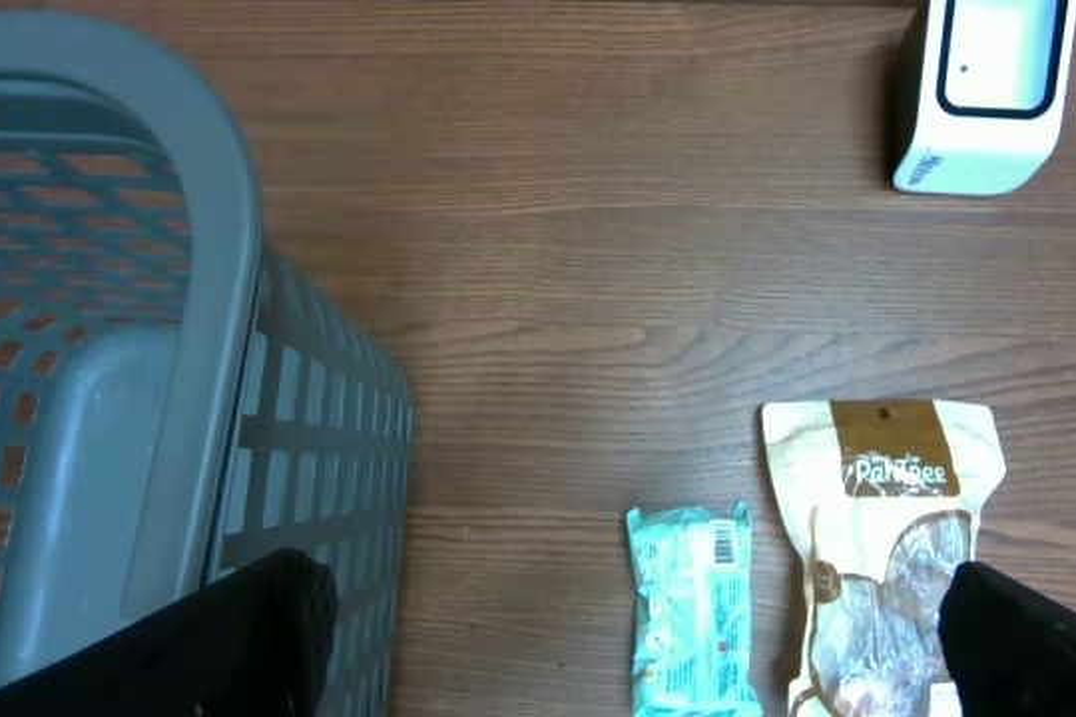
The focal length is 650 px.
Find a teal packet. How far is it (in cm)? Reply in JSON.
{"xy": [690, 544], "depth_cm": 39.5}
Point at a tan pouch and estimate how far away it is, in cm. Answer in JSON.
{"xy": [889, 467], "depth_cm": 39.0}
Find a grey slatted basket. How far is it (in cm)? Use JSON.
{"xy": [202, 407], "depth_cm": 13.1}
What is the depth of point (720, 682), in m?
0.374
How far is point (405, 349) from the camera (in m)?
0.441
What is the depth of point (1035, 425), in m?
0.427
